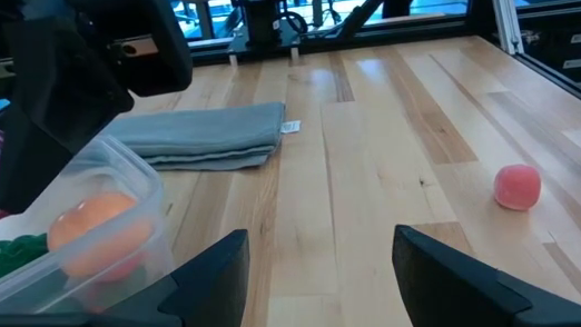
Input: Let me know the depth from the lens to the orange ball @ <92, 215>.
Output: approx. 194 millimetres
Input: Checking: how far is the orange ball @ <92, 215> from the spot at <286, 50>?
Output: approx. 506 millimetres
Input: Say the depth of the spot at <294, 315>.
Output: approx. 211 millimetres
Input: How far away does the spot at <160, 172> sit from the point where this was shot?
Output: approx. 365 millimetres
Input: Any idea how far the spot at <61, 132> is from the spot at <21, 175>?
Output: approx. 24 millimetres
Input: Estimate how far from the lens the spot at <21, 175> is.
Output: approx. 140 millimetres
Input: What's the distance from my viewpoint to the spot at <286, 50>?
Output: approx. 637 millimetres
